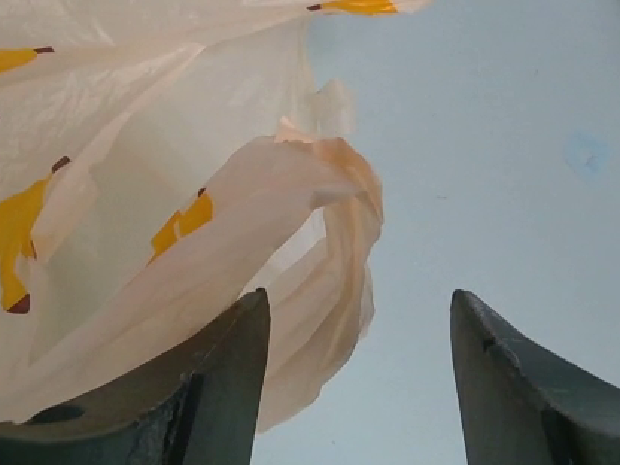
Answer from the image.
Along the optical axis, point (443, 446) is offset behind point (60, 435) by 29.5 cm.
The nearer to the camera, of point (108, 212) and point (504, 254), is point (108, 212).
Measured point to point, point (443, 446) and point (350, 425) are 6.3 cm apart.
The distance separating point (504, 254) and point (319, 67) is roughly 16.9 cm.
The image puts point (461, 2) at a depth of 38.8 cm.
